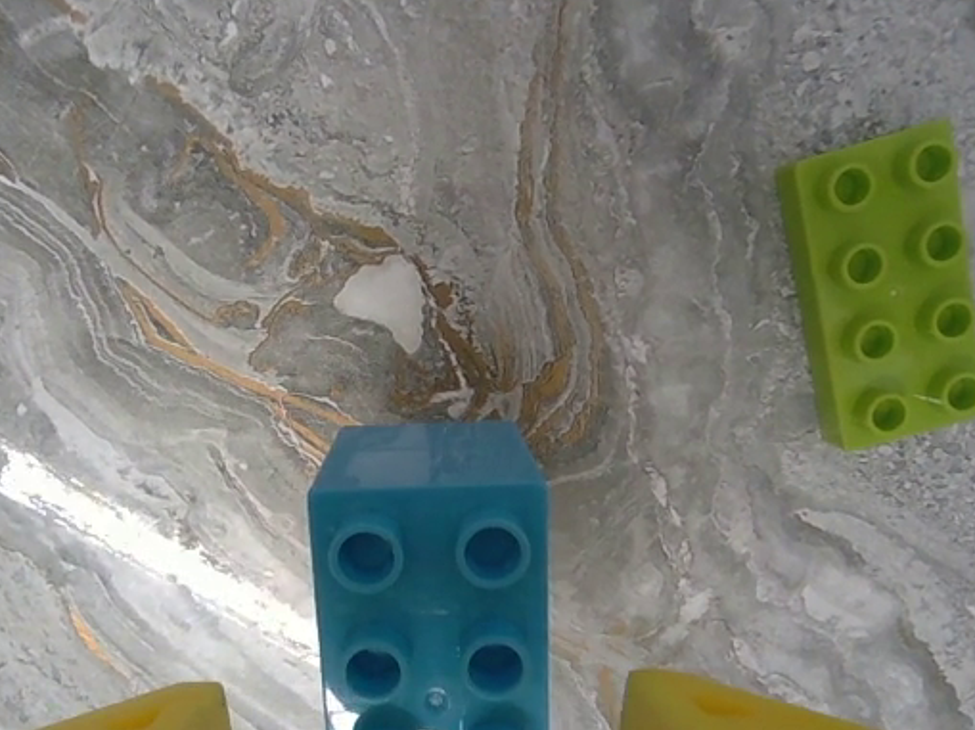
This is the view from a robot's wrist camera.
From the camera, which is not to the right of the other, the lime-green brick @ (889, 284) or the blue brick @ (430, 640)?
the blue brick

If the image were rotated 180 degrees, which side would the lime-green brick @ (889, 284) be on, left or right?
left

If detections are sorted by top-left-origin y in descending order, which comes first, the blue brick @ (430, 640) or the lime-green brick @ (889, 284)?
the blue brick

